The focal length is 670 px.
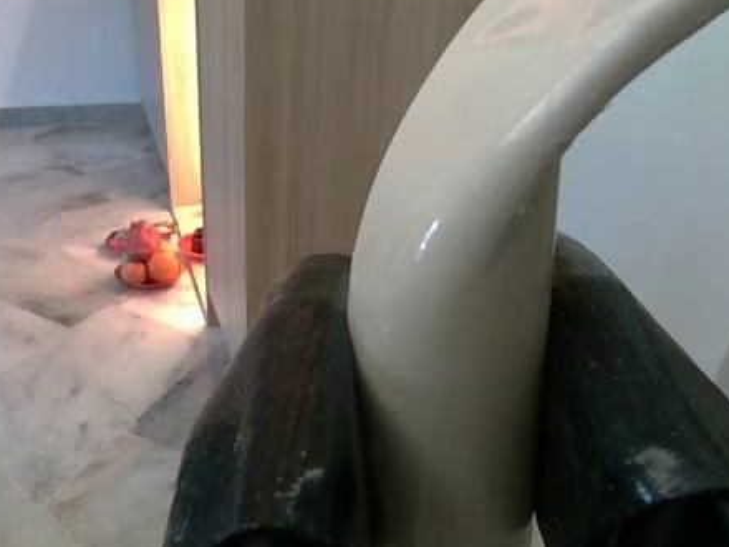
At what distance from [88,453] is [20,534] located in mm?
181

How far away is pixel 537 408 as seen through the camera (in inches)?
2.76

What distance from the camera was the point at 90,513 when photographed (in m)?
1.049

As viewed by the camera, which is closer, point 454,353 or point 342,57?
point 454,353

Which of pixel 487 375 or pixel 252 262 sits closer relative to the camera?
pixel 487 375

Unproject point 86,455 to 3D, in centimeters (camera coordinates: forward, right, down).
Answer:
(115.8, -48.5, 31.6)

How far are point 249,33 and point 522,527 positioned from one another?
0.890 meters

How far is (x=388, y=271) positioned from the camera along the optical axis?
6.3 cm

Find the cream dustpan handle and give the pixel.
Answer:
[486,226]

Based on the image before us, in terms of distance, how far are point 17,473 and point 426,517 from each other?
123.3 cm

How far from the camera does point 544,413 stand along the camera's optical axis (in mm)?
70

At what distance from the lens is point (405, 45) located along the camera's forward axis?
948mm

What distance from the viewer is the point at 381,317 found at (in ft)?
0.212

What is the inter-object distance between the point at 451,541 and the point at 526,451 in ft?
0.043

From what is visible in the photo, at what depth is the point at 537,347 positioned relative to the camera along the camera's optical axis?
6.7cm

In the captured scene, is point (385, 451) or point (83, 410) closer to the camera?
point (385, 451)

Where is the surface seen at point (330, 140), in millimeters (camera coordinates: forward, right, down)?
(978, -50, -195)

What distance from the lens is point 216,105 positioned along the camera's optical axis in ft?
3.691
